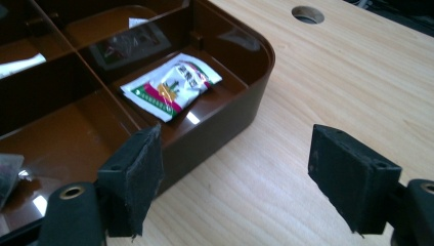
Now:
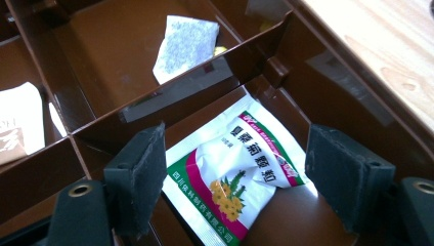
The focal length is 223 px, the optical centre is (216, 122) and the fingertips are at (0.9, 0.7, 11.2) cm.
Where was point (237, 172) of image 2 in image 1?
[173, 81]
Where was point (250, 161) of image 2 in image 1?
[181, 76]
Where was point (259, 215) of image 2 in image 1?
[190, 104]
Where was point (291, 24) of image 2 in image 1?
[195, 6]
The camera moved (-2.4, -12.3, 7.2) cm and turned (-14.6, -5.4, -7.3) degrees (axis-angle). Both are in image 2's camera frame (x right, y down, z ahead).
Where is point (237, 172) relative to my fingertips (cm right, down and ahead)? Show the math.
Same point in image 1: (173, 81)
Lens distortion: small
Corrected for the turn = (173, 81) rotated by (14.6, 5.4, 7.3) degrees = (201, 15)
Parallax in y = 15 − 172 = -157 px
Pixels from centre = 15 − 122 = -107 px
Depth = (focal length × move down − pixels from centre × move ahead) ÷ parallax = (223 × (-12.3) − (-107) × 7.2) ÷ (-157) = (-2742.9 − (-770.4)) ÷ (-157) = -1972.5 ÷ (-157) = 12.6 cm
Right of the camera = (x − centre x) × depth ÷ focal length = (237 − 216) × 12.6 ÷ 223 = 1.2 cm
Down from the camera = (y − centre y) × depth ÷ focal length = (172 − 122) × 12.6 ÷ 223 = 2.8 cm
Offset = (right, down, depth) − fingertips = (1.2, 2.8, 12.6) − (0.9, 0.7, 11.2) = (0.3, 2.1, 1.4) cm
Between the fingers? no
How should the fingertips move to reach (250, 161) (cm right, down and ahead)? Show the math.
Same point in image 1: (181, 76)
Lens distortion: small
Corrected for the turn = (181, 76) rotated by (14.6, 5.4, 7.3) degrees = (211, 10)
Parallax in y = 10 − 161 = -151 px
Pixels from centre = 10 − 122 = -112 px
Depth = (focal length × move down − pixels from centre × move ahead) ÷ parallax = (223 × (-12.3) − (-112) × 7.2) ÷ (-151) = (-2742.9 − (-806.4)) ÷ (-151) = -1936.5 ÷ (-151) = 12.8 cm
Right of the camera = (x − centre x) × depth ÷ focal length = (250 − 216) × 12.8 ÷ 223 = 2.0 cm
Down from the camera = (y − centre y) × depth ÷ focal length = (161 − 122) × 12.8 ÷ 223 = 2.2 cm
Offset = (right, down, depth) − fingertips = (2.0, 2.2, 12.8) − (0.9, 0.7, 11.2) = (1.1, 1.5, 1.6) cm
Between the fingers? no
